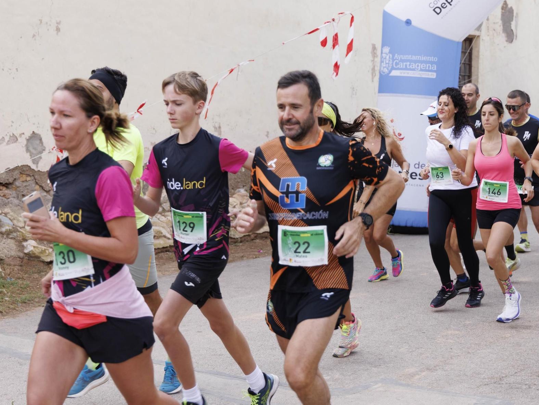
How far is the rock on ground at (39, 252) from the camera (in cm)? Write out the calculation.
Edges: (22, 244), (53, 256)
Real size ~ 34.5 cm
Size in pixels = sqrt((53 - 22)**2 + (256 - 244)**2) = 33 px
Focal length ~ 1510 px
Depth = focal length * real size / size in pixels = 1510 * 34.5 / 33 = 1578.6 cm
